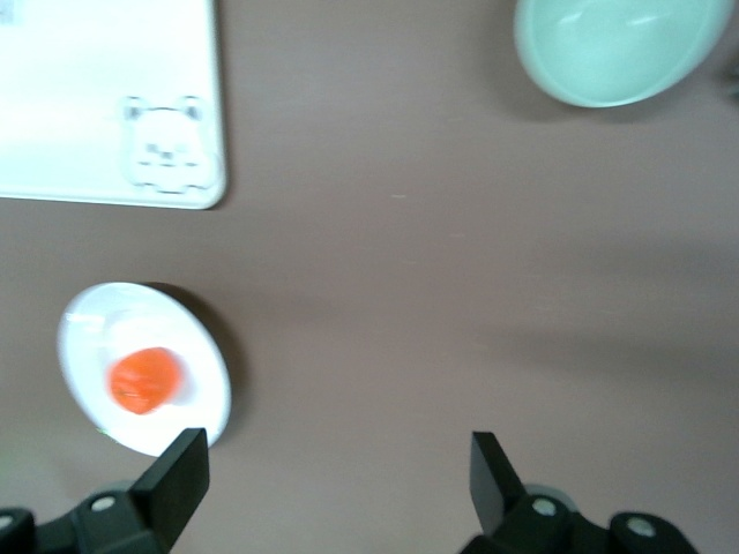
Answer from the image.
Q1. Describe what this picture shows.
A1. Two black gripper fingers reach in from the bottom edge over a surface holding a white dish with an orange object in it, a pale green bowl, and a white board or tray with a bear face on it.

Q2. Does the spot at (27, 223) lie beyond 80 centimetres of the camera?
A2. No.

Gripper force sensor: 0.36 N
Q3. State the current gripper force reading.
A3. 0.36 N

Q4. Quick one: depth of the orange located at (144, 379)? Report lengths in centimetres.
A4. 48.9

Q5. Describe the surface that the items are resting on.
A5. They are on a plain, smooth, greyish-brown surface.

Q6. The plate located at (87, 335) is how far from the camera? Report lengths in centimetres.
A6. 53.9

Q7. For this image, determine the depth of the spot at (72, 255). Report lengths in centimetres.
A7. 54.3

